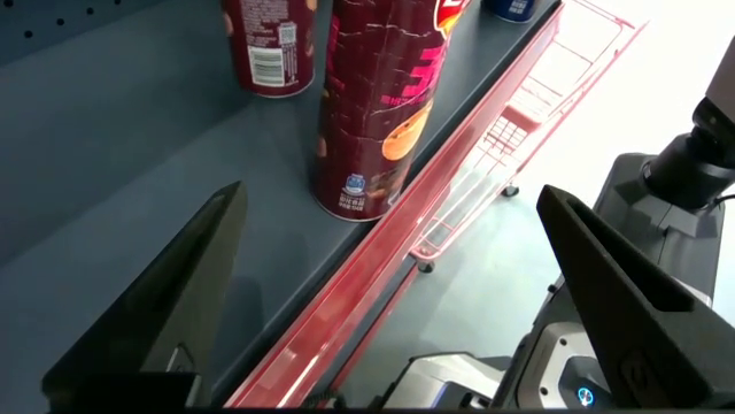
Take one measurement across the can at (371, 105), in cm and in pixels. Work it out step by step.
Actual size ≈ 5.6 cm
Edges: (322, 98), (428, 113)
Apparent size = √((428 − 322)² + (113 − 98)²) = 107 px
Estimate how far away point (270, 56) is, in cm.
28.1
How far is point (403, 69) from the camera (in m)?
0.17
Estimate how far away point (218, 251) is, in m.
0.10
